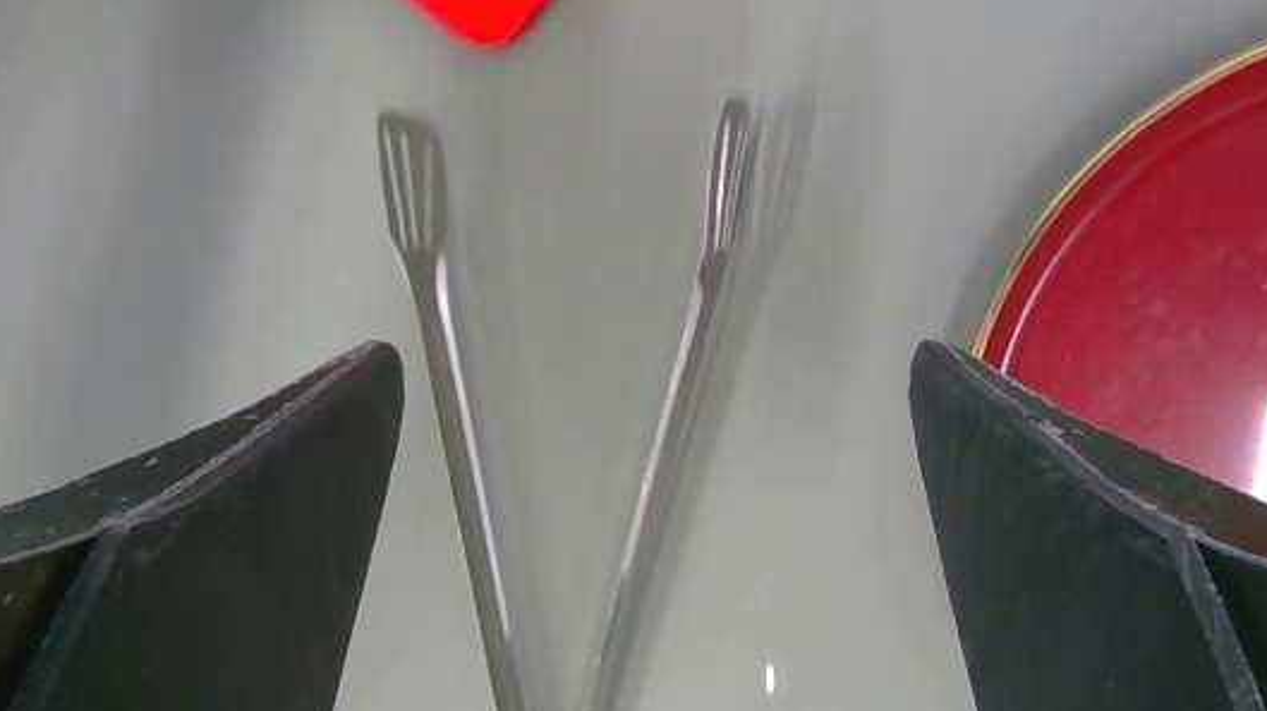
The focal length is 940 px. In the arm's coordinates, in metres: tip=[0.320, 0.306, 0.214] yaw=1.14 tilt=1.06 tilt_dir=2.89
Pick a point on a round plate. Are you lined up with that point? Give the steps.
Round plate: pixel (1222, 298)
Going straight down, the gripper lands at: (831, 373)
Error right in the image ≈ 0.126 m
Error up in the image ≈ 0.024 m
Image right, in the arm's axes = (cos(yaw), sin(yaw)) = (cos(1.14), sin(1.14)) = (0.418, 0.909)
Image up, in the arm's axes = (-sin(yaw), cos(yaw)) = (-0.909, 0.418)
Move = error right × image right + error up × image up = 0.126 × (0.418, 0.909) + 0.024 × (-0.909, 0.418) = (0.031, 0.125) m
New position = tip + move = (0.320, 0.306) + (0.031, 0.125) = (0.351, 0.431) m
Length of the move = √(0.031² + 0.125²) = 0.129 m
Lined up (within 0.02 m)? 0.129 ≥ 0.02, so no
